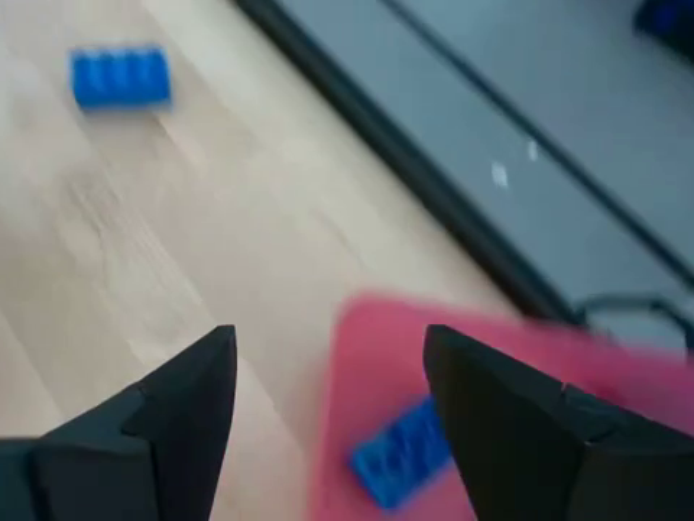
Starting from the current fingertip position, how should the arm move in the gripper frame to reach the blue block at (396, 462)? Answer in a sentence. The hand-frame displacement from the fingertips to the blue block at (396, 462) is 1.7 inches to the right, 4.5 inches down and 3.2 inches forward.
Tool tip moves 2.3 inches along its heading. Still short of the pink tray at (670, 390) afterwards? Yes
vertical offset, wrist-cam image, gripper line to the pink tray
Answer in a sentence. The gripper's vertical error to the pink tray, expressed in its own frame, is 3.2 inches down.
Sideways move to line up with the pink tray, please. Answer in a sentence. The left-right offset of the pink tray with respect to the end effector is 6.9 inches to the right.
